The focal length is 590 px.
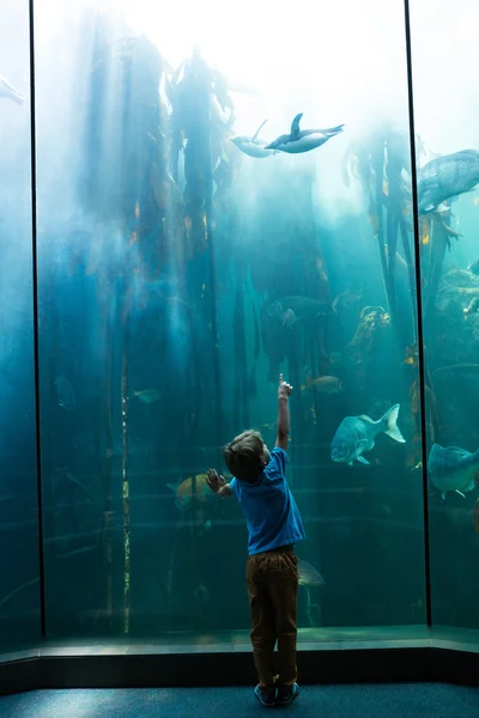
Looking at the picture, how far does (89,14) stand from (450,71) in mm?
2460

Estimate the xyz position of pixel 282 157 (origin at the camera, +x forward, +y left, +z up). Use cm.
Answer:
(460, -33, 158)

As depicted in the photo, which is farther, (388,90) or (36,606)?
(388,90)

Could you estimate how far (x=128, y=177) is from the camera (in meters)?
4.04

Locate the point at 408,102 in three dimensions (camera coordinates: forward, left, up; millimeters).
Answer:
(3455, -995, 1509)

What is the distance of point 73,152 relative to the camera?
4.00m

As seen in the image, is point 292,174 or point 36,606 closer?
point 36,606

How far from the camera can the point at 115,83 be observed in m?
4.04

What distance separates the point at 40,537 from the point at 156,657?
976 millimetres

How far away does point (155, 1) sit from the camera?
4070mm

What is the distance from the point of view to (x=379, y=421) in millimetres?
4156

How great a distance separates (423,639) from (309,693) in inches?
26.0

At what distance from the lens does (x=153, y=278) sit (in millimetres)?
4102

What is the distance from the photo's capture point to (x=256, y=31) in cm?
418

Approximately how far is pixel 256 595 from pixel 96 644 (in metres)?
1.25

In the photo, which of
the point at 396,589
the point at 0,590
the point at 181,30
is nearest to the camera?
the point at 0,590

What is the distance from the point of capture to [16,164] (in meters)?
3.57

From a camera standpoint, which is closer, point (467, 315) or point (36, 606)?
point (36, 606)

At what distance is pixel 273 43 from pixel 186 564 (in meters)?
3.79

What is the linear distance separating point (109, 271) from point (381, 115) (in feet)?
7.83

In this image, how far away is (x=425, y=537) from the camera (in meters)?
3.29

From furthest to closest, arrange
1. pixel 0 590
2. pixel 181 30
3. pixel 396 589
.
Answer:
pixel 396 589 → pixel 181 30 → pixel 0 590

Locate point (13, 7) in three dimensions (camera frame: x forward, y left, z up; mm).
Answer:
(3635, 1395, 2172)
